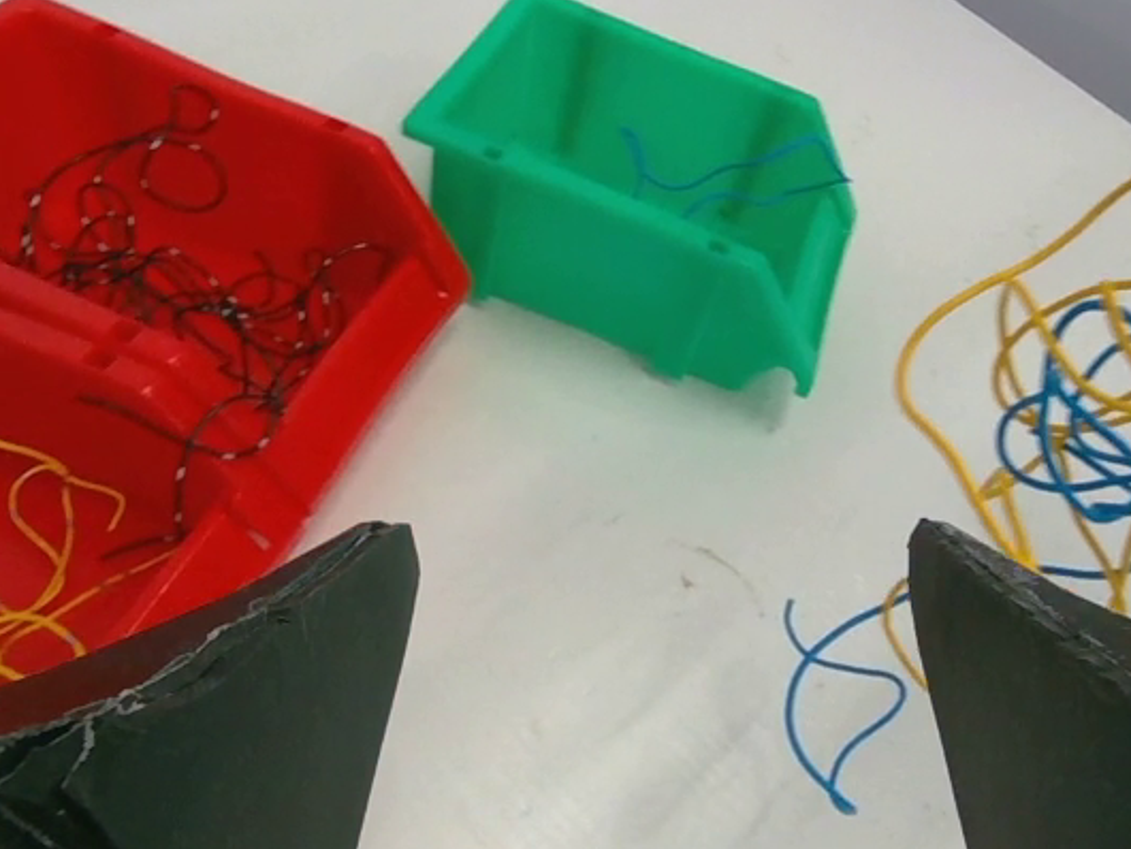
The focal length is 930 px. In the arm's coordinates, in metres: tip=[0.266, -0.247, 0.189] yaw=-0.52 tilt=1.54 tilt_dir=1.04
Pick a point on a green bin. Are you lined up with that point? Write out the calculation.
Green bin: pixel (600, 197)
Where the gripper would land if lowered straight down: (524, 829)
Error right in the picture: about -0.002 m
Error up in the picture: about 0.197 m
Picture right, in the arm's axes = (cos(yaw), sin(yaw)) = (cos(-0.52), sin(-0.52)) = (0.868, -0.497)
Picture up, in the arm's axes = (-sin(yaw), cos(yaw)) = (0.497, 0.868)
Move = error right * picture right + error up * picture up = -0.002 * (0.868, -0.497) + 0.197 * (0.497, 0.868) = (0.096, 0.172) m
Goal = tip + move = (0.266, -0.247) + (0.096, 0.172) = (0.362, -0.075) m
Length of the move = sqrt(0.096^2 + 0.172^2) = 0.197 m
Lined up (within 0.02 m)? 0.197 >= 0.02, so no
